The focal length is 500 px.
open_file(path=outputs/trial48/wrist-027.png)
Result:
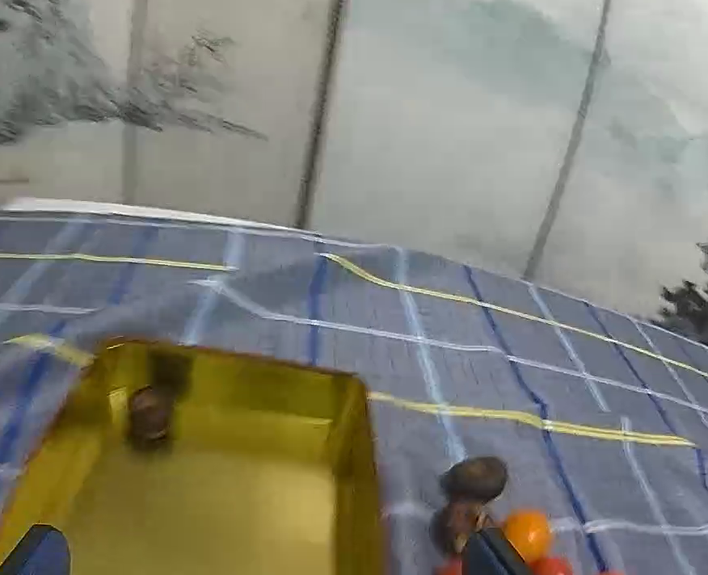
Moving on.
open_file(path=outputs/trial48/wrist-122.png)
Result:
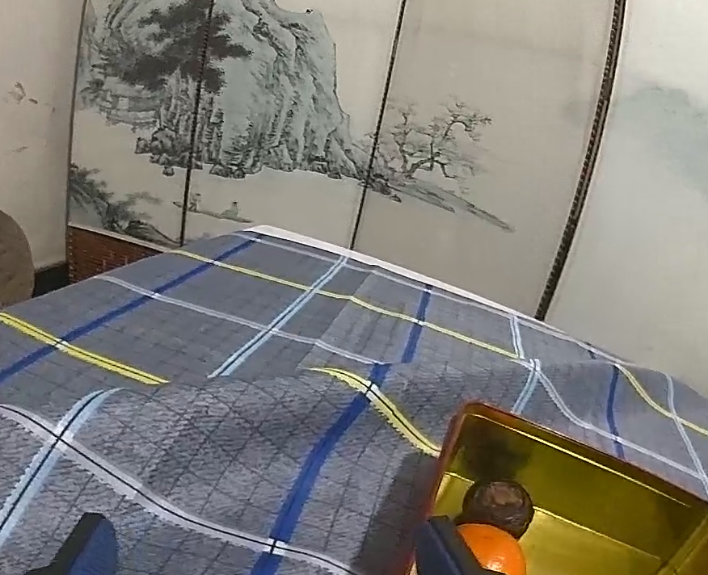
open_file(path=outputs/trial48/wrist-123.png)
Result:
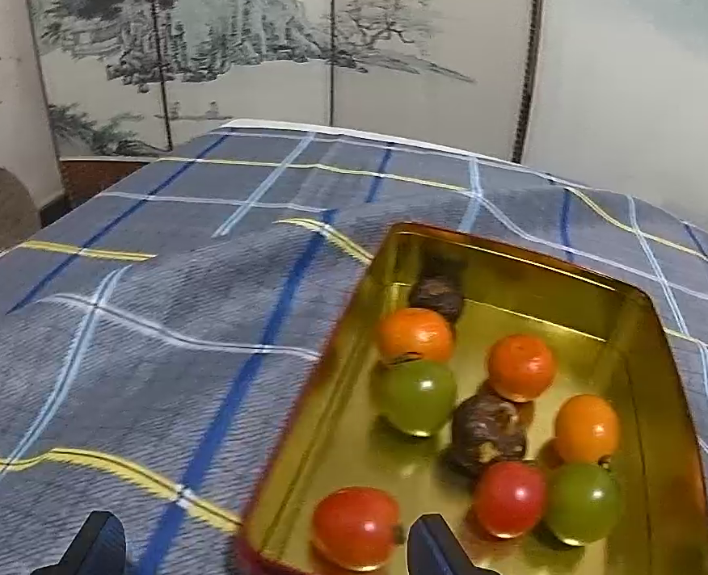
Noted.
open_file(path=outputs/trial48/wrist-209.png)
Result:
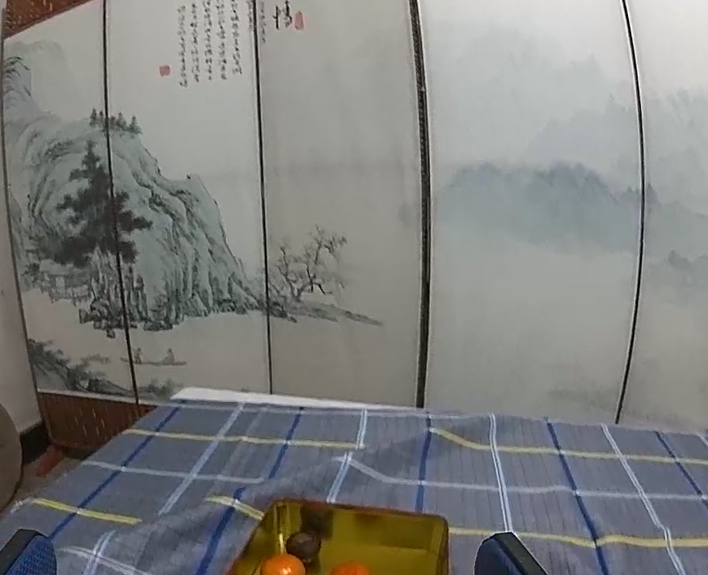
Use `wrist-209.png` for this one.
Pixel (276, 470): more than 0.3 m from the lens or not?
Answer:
Yes.
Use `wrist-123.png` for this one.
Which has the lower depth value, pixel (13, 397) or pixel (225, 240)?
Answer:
Pixel (13, 397).
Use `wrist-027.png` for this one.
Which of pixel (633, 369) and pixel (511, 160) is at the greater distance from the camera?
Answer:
Pixel (511, 160).
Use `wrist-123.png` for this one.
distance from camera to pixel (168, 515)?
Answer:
0.165 m.
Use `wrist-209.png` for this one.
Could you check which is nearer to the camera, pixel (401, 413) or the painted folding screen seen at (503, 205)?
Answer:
Pixel (401, 413).
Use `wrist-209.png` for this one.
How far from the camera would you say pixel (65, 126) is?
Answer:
1.383 m.
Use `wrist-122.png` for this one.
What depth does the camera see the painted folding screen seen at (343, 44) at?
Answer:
1.082 m.
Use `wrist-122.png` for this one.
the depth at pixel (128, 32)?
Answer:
1.222 m.
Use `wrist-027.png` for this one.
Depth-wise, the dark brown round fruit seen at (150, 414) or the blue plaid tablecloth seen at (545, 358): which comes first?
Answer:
The dark brown round fruit.
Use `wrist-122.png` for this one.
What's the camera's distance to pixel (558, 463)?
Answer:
0.229 m.
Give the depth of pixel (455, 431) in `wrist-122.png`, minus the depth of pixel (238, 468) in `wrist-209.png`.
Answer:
-0.378 m.
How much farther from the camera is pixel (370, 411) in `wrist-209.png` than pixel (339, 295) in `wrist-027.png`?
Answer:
0.267 m.
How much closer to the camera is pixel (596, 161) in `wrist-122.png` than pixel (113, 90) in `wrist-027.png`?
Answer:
0.239 m.
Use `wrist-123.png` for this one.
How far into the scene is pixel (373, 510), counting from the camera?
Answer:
0.163 m.
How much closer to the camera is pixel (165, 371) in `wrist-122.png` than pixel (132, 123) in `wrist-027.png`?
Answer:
0.783 m.
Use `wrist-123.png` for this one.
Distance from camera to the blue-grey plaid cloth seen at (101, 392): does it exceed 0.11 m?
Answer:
Yes.
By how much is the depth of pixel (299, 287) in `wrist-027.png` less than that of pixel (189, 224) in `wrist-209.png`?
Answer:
0.891 m.
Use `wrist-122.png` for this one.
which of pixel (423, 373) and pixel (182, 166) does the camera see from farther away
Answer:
Pixel (182, 166).
